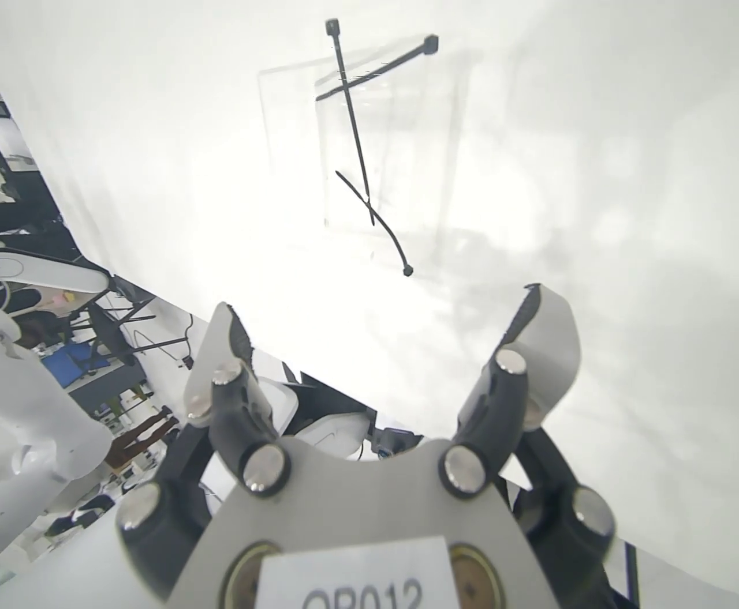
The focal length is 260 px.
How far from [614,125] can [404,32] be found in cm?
11.1

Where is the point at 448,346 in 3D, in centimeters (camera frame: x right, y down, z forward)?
(4.4, 4.5, 19.1)

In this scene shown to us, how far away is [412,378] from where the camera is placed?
22.0cm

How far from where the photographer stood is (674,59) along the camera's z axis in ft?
0.31

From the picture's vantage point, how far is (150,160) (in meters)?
0.29

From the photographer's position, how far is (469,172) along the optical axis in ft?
0.47

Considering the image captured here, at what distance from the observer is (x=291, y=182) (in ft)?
0.69

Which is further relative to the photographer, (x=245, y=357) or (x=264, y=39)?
(x=264, y=39)

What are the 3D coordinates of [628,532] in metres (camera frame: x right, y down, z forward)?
(0.161, 0.167, 0.172)

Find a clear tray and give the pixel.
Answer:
(405,173)

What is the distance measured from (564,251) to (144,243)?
53.2 centimetres

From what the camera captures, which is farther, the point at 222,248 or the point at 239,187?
the point at 222,248

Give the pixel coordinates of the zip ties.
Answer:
(355,133)

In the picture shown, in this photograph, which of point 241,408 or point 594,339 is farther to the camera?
point 594,339

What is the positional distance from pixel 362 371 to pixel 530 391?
194 mm

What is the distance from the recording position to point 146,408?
3.02 m

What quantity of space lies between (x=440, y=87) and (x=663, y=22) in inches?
3.34

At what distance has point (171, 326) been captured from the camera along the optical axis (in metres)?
2.01

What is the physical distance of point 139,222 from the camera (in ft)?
1.21
